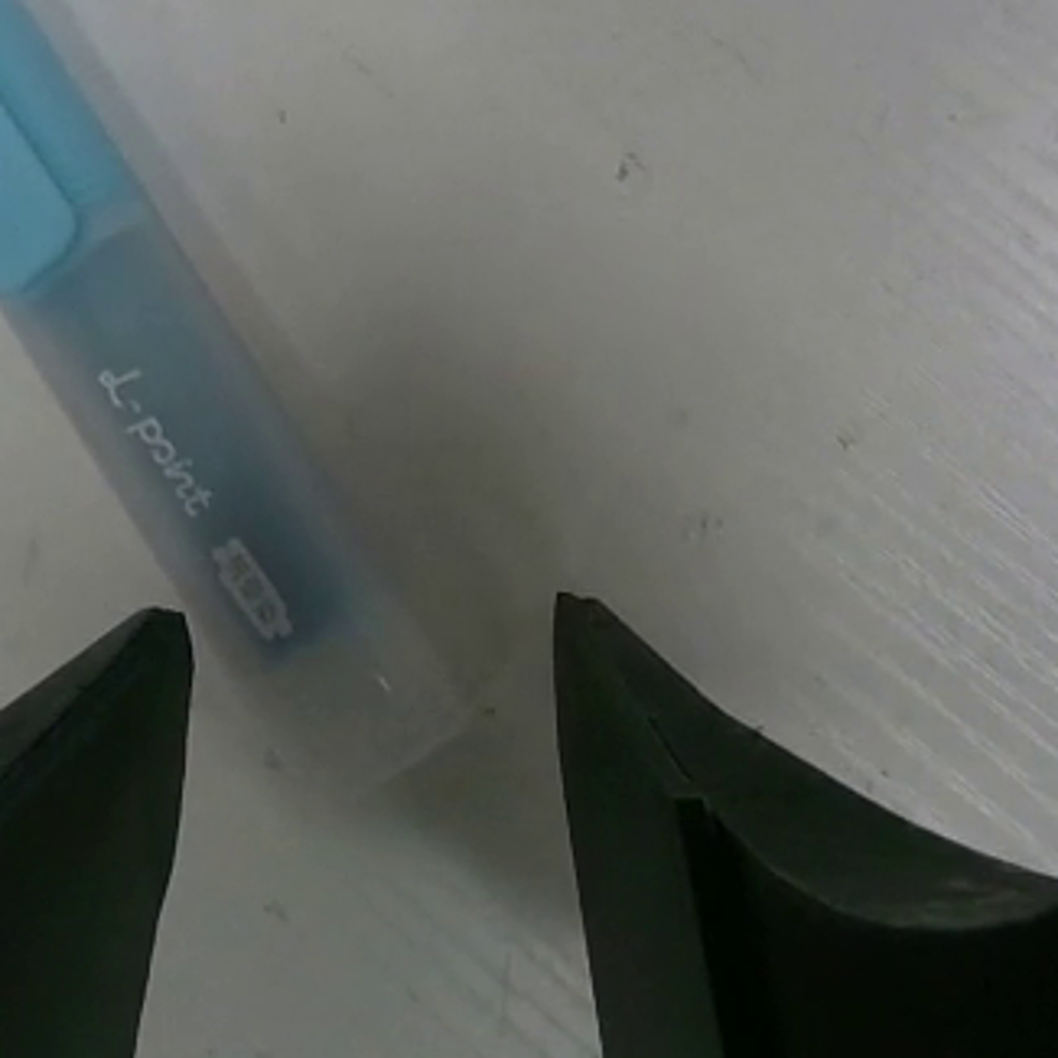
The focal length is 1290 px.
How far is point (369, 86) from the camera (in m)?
0.157
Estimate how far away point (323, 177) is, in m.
0.160
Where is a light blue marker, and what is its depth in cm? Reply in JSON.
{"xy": [24, 170], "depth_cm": 15.6}
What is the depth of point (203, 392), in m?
0.158
